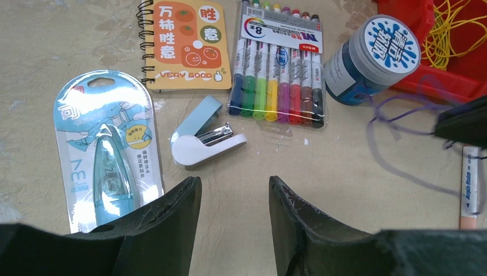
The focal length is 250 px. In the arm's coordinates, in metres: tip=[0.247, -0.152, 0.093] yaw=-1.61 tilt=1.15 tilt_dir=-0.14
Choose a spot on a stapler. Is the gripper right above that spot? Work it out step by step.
Stapler: at (198, 146)
Spot straight below the gripper: (217, 194)
Offset right in the picture ~ -0.021 m
Offset up in the picture ~ 0.036 m
Picture right, in the arm's axes = (cos(yaw), sin(yaw)) = (cos(-1.61), sin(-1.61)) = (-0.039, -0.999)
Picture up, in the arm's axes = (-sin(yaw), cos(yaw)) = (0.999, -0.039)
Move = offset right * picture right + offset up * picture up = -0.021 * (-0.039, -0.999) + 0.036 * (0.999, -0.039) = (0.037, 0.020) m
Goal = tip + move = (0.247, -0.152) + (0.037, 0.020) = (0.284, -0.132) m
Length of the move = sqrt(0.037**2 + 0.020**2) = 0.042 m
Lined up (within 0.02 m)? 0.042 >= 0.02, so no
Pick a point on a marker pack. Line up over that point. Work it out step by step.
Marker pack: at (278, 86)
Spot straight below the gripper: (217, 194)
Offset right in the picture ~ 0.055 m
Offset up in the picture ~ 0.107 m
Picture right, in the arm's axes = (cos(yaw), sin(yaw)) = (cos(-1.61), sin(-1.61)) = (-0.039, -0.999)
Picture up, in the arm's axes = (-sin(yaw), cos(yaw)) = (0.999, -0.039)
Move = offset right * picture right + offset up * picture up = 0.055 * (-0.039, -0.999) + 0.107 * (0.999, -0.039) = (0.105, -0.059) m
Goal = tip + move = (0.247, -0.152) + (0.105, -0.059) = (0.352, -0.211) m
Length of the move = sqrt(0.105**2 + (-0.059)**2) = 0.120 m
Already lined up (within 0.02 m)? 0.120 >= 0.02, so no
